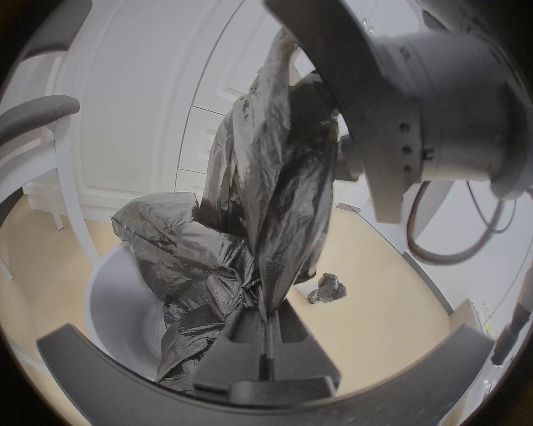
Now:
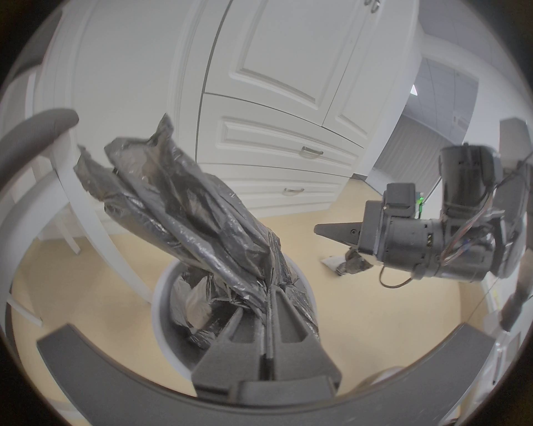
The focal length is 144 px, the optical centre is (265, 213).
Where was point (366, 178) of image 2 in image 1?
[359, 210]
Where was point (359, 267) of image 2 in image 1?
[331, 295]
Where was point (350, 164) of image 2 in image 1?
[337, 191]
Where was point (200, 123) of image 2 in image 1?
[186, 133]
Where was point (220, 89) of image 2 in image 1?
[206, 104]
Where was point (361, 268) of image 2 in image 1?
[333, 297]
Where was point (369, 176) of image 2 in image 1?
[363, 209]
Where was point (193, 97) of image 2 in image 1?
[182, 109]
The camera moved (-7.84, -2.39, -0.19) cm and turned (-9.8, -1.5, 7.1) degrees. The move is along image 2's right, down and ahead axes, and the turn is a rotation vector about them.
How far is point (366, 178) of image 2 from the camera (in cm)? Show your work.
Match in image 1: (359, 210)
Lens distortion: too large to triangulate
Depth by eye ≈ 210.6 cm
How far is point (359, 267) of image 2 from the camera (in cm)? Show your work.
Match in image 1: (331, 295)
Lens distortion: too large to triangulate
Depth by eye ≈ 43.0 cm
